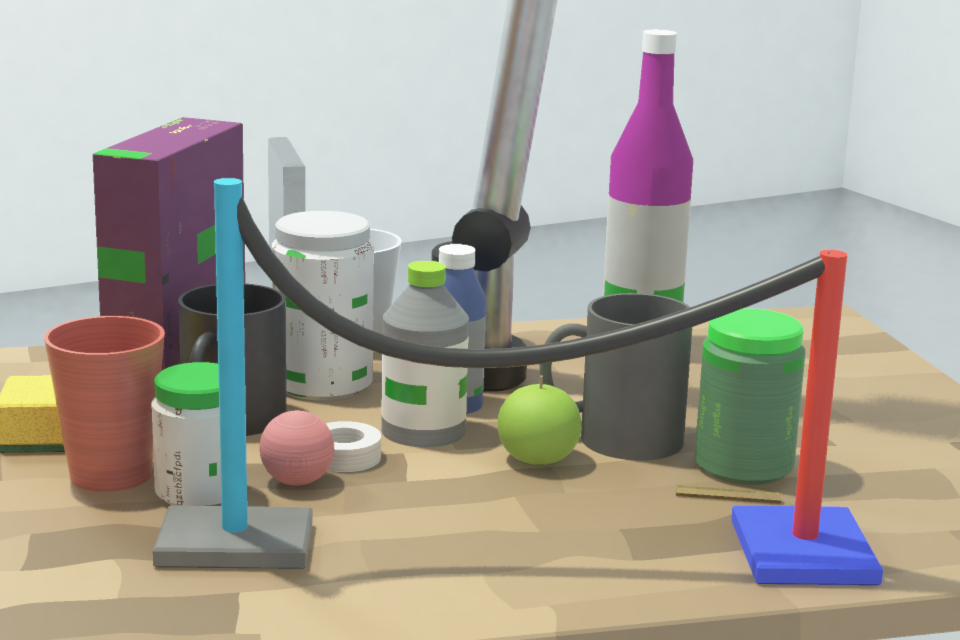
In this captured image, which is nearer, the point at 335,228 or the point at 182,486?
the point at 182,486

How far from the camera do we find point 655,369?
4.275ft

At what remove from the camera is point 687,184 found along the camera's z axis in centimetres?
151.0

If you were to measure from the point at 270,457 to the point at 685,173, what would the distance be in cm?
49.4

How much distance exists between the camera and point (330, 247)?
138.5cm

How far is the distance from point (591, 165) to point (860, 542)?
370.5cm

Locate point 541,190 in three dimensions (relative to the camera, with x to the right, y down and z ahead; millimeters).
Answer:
(177, -372, 4756)

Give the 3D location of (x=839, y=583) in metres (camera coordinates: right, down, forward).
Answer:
(0.245, 0.180, 1.131)

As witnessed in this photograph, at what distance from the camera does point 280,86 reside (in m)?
4.26

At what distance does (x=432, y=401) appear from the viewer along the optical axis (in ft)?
4.36

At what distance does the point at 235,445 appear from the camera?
1.13 m

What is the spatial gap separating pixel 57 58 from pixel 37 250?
474mm

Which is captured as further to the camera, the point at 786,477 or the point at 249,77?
the point at 249,77

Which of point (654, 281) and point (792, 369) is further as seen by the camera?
point (654, 281)

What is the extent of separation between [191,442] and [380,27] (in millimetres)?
3273

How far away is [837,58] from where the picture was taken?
5.17 m

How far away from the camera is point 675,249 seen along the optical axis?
4.989 ft
